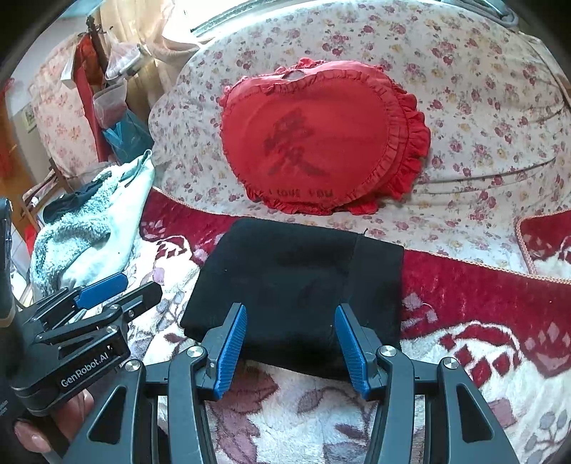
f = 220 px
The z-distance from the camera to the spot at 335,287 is 7.8 inches.
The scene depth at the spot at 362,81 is 10.1 inches.
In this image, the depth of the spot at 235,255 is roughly 9.2 inches.
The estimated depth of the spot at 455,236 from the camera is 12.0 inches.
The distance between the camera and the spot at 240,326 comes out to 4.4 inches.
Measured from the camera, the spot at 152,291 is 5.7 inches away.
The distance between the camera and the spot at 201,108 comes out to 22.4 inches.
